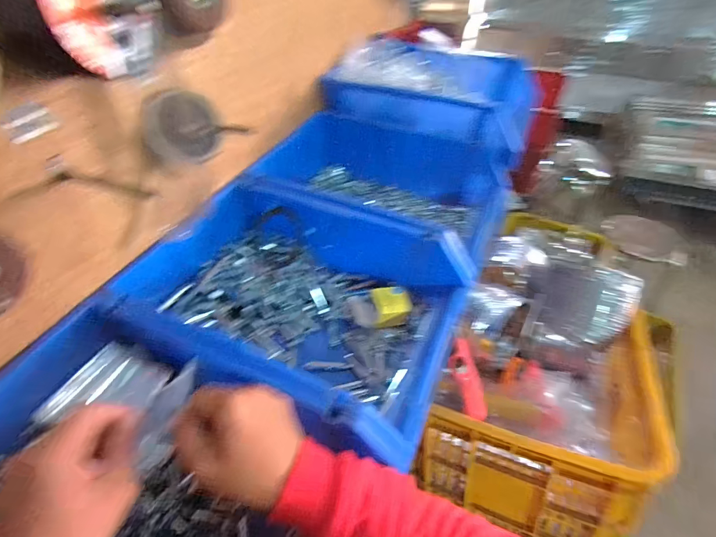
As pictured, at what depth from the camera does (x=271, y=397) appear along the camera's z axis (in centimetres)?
33.3

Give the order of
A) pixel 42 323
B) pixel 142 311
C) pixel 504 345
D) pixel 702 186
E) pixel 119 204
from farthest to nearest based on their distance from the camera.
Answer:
pixel 702 186
pixel 504 345
pixel 142 311
pixel 119 204
pixel 42 323

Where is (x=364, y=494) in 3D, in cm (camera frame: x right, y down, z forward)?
(0.5, 18.8, 29.9)

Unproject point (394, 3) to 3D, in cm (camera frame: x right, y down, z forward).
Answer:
(9.5, -69.3, 94.0)

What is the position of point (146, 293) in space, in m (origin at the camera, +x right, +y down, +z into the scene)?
(-0.309, 0.037, 0.523)

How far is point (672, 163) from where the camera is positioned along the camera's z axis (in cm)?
194.7

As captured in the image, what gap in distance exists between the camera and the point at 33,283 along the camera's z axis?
1.346 feet

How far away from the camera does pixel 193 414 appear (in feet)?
1.017

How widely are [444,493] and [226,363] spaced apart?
1.434 ft

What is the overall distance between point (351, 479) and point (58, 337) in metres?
0.391

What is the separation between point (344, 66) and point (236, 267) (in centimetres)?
51.9

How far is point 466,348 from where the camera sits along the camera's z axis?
697 millimetres

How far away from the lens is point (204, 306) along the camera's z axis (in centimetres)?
57.9

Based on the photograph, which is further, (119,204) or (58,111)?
(119,204)

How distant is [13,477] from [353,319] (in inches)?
16.78

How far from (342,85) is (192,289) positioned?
0.503 metres

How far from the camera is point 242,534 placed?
416mm

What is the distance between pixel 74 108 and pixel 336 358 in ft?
1.491

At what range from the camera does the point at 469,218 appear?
2.537 ft

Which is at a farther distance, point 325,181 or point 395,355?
point 325,181

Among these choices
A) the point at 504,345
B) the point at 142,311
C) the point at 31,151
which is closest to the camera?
the point at 31,151

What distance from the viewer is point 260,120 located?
658mm

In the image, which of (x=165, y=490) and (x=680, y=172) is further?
(x=680, y=172)
